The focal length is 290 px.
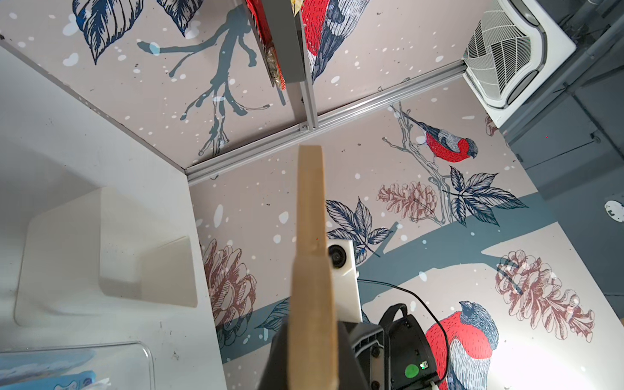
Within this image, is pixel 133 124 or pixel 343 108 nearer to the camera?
pixel 133 124

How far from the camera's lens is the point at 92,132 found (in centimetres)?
51.5

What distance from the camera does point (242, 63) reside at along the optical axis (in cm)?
65.7

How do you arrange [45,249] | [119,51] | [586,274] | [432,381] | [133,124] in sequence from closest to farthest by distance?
1. [432,381]
2. [45,249]
3. [119,51]
4. [133,124]
5. [586,274]

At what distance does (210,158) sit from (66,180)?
0.526 m

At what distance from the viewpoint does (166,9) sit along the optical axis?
1.603 feet

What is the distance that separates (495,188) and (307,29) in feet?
2.160

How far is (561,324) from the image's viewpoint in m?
0.720

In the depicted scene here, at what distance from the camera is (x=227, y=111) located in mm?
789

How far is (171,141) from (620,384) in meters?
1.225

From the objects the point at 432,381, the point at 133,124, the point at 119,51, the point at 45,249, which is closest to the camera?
the point at 432,381

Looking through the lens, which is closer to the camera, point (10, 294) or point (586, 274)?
point (10, 294)

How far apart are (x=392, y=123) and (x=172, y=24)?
0.648 m

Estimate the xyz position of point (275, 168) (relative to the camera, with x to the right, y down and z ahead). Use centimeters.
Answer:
(-11.6, -8.2, 92.0)

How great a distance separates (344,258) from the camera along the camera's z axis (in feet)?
0.972

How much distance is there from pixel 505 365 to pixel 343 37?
0.835m

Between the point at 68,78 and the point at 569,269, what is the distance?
1187 mm

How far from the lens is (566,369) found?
0.699 meters

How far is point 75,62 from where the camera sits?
0.498m

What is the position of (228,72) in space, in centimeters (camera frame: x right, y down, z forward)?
(-19.7, -27.1, 66.6)

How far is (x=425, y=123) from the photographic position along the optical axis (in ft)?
2.917

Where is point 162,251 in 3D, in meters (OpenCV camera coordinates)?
(-0.271, 0.094, 0.538)

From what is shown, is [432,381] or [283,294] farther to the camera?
[283,294]
